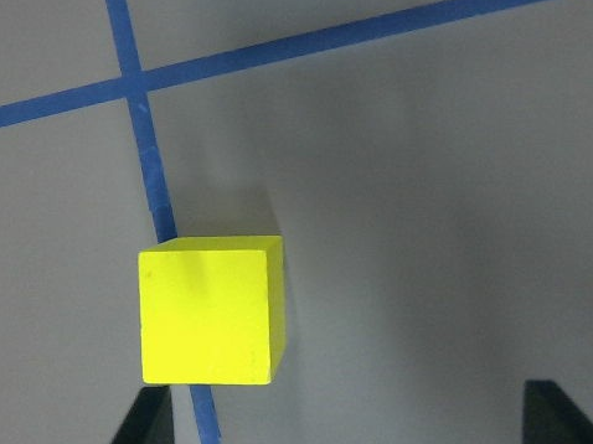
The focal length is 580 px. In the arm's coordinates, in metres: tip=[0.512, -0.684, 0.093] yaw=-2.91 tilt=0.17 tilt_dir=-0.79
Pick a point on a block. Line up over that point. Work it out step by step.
Block: pixel (212, 295)
Where the gripper would land: (350, 324)
Offset right in the picture ≈ -0.049 m
Offset up in the picture ≈ 0.022 m
Picture right, in the arm's axes = (cos(yaw), sin(yaw)) = (cos(-2.91), sin(-2.91)) = (-0.973, -0.230)
Picture up, in the arm's axes = (-sin(yaw), cos(yaw)) = (0.230, -0.973)
Move = offset right × picture right + offset up × picture up = -0.049 × (-0.973, -0.230) + 0.022 × (0.230, -0.973) = (0.053, -0.010) m
Target = tip + move = (0.512, -0.684) + (0.053, -0.010) = (0.565, -0.694) m
Length of the move = √(0.053² + (-0.010)²) = 0.054 m
Lined up to begin with (within 0.02 m)? 0.054 ≥ 0.02, so no
